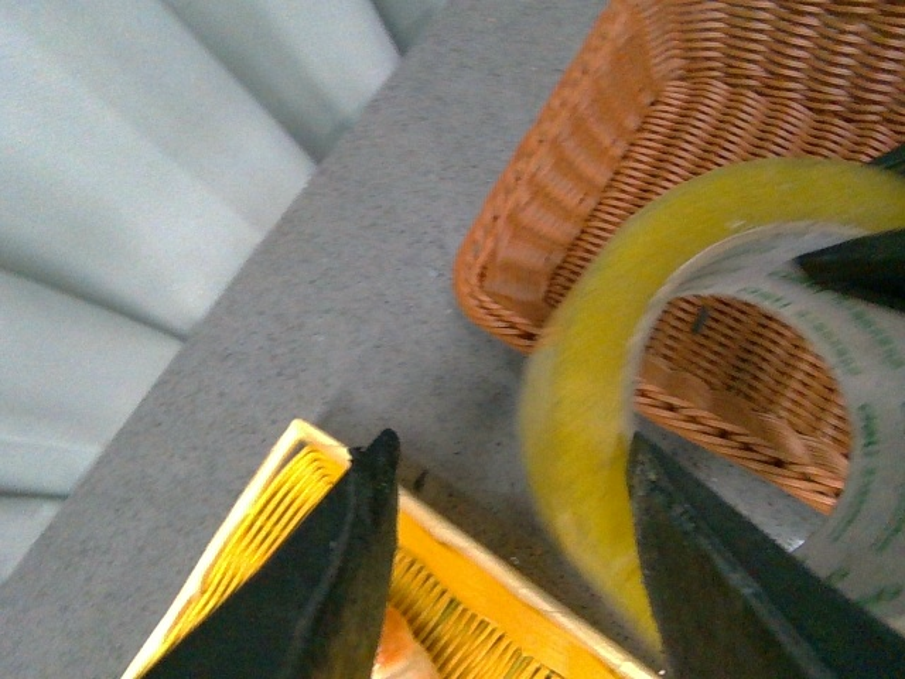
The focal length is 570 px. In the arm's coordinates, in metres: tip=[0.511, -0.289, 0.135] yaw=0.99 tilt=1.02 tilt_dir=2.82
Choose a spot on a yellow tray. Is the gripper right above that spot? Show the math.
Yellow tray: pixel (482, 621)
Where the gripper would land: (523, 464)
Offset right in the image ≈ -0.074 m
Offset up in the image ≈ -0.028 m
Image right, in the arm's axes = (cos(yaw), sin(yaw)) = (cos(0.99), sin(0.99)) = (0.549, 0.836)
Image up, in the arm's axes = (-sin(yaw), cos(yaw)) = (-0.836, 0.549)
Move = offset right × image right + offset up × image up = -0.074 × (0.549, 0.836) + (-0.028) × (-0.836, 0.549) = (-0.017, -0.077) m
Target = tip + move = (0.511, -0.289) + (-0.017, -0.077) = (0.494, -0.366) m
Distance to move = √((-0.017)² + (-0.077)²) = 0.079 m
Lined up (within 0.02 m)? 0.079 ≥ 0.02, so no
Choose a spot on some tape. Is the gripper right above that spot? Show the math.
Tape: pixel (576, 403)
Where the gripper would land: (523, 464)
Offset right in the image ≈ 0.011 m
Offset up in the image ≈ 0.010 m
Image right, in the arm's axes = (cos(yaw), sin(yaw)) = (cos(0.99), sin(0.99)) = (0.549, 0.836)
Image up, in the arm's axes = (-sin(yaw), cos(yaw)) = (-0.836, 0.549)
Move = offset right × image right + offset up × image up = 0.011 × (0.549, 0.836) + 0.010 × (-0.836, 0.549) = (-0.002, 0.015) m
Target = tip + move = (0.511, -0.289) + (-0.002, 0.015) = (0.509, -0.274) m
Distance to move = √((-0.002)² + 0.015²) = 0.015 m
Lined up (within 0.02 m)? 0.015 < 0.02, so yes
